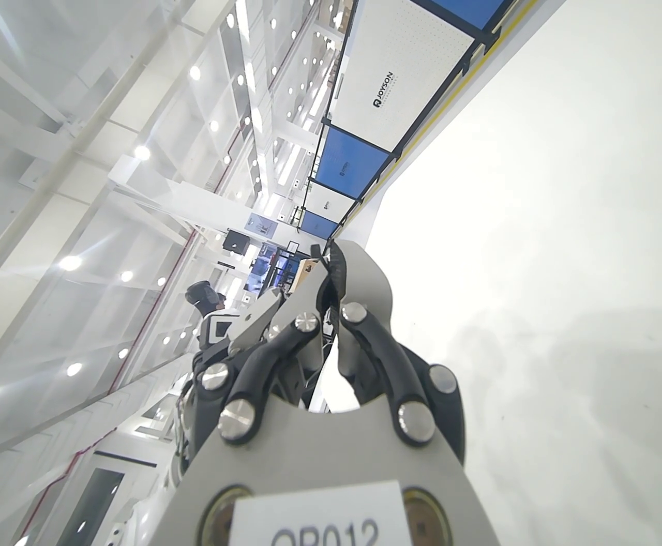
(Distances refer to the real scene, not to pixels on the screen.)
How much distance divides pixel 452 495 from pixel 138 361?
6.834 metres

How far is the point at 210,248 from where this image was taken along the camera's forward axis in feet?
17.800

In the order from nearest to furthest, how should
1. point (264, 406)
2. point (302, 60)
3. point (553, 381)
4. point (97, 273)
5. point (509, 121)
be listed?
point (264, 406) → point (553, 381) → point (509, 121) → point (97, 273) → point (302, 60)

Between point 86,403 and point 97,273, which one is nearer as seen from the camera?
point 97,273

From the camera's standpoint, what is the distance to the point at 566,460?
0.123 m

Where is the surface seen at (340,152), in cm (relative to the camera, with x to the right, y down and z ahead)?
(7.4, -149.3, 327.8)

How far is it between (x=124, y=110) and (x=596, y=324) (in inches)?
186.24

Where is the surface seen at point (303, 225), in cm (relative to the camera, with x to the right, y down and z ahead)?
(-66.4, -72.5, 498.1)

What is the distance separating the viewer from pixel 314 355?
88mm

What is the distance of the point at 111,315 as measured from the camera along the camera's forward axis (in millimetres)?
4233

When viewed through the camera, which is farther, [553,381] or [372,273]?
[553,381]

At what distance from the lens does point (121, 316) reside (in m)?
4.465

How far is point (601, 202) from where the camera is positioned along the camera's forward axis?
6.14 inches

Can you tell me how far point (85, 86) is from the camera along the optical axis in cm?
270.9

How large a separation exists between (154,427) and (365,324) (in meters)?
6.964

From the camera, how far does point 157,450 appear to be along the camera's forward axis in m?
4.468

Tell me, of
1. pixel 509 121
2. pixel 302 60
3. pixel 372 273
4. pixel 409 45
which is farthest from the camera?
pixel 302 60

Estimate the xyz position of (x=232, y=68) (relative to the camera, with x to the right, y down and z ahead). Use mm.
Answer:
(-1945, -3607, 4388)

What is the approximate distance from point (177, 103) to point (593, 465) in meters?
5.180

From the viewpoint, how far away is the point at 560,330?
14.9 centimetres

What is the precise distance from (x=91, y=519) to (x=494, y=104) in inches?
293.52

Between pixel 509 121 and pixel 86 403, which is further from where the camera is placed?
pixel 86 403

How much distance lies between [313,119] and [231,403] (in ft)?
21.612
